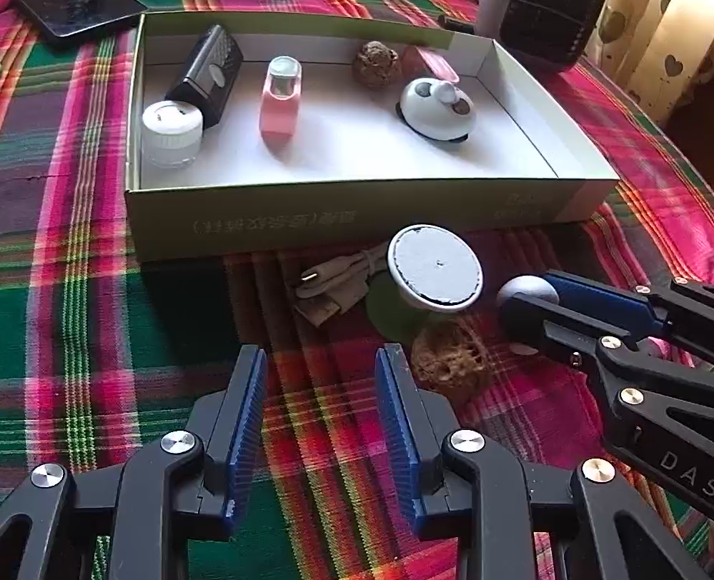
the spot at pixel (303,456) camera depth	12.9 centimeters
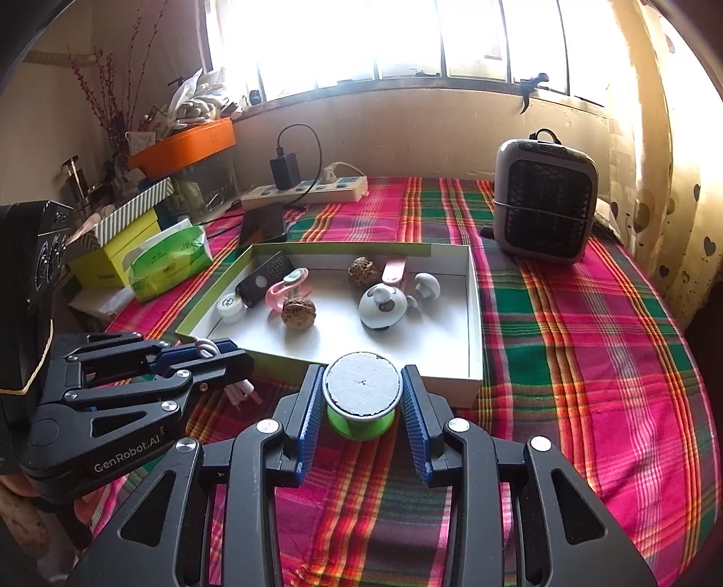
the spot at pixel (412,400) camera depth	9.5 centimeters
